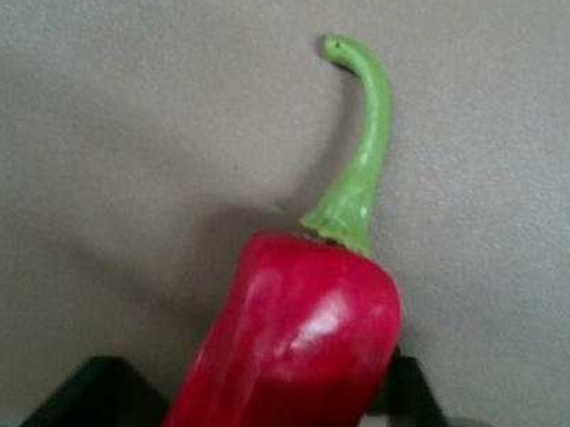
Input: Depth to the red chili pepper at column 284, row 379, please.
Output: 109 mm
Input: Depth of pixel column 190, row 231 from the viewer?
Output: 138 mm
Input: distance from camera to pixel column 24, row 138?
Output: 131 mm
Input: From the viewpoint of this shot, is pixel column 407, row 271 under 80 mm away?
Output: Nope
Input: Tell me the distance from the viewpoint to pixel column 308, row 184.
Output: 137 mm
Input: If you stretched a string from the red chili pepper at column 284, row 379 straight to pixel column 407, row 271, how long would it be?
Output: 50 mm
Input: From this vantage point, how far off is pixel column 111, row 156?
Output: 133 mm
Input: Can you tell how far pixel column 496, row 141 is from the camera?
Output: 138 mm
